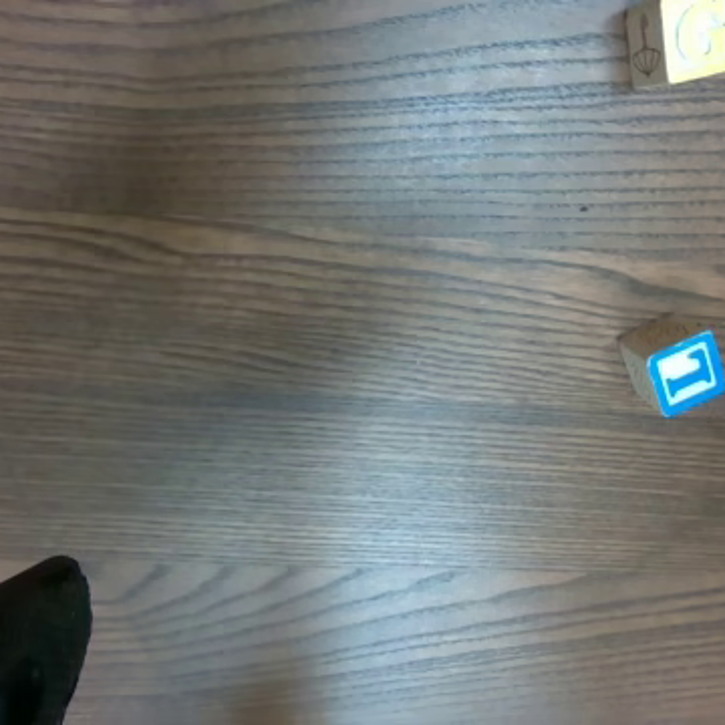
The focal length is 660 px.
I'd like the distance from the camera to the bright yellow cube located at x=683, y=39. -> Around 233 mm
Identify whether the bright yellow cube located at x=683, y=39 is left or right of the gripper in the image. -> Right
vertical offset, wrist-cam image, gripper line to the bright yellow cube located at x=683, y=39 -> Up: 74 mm
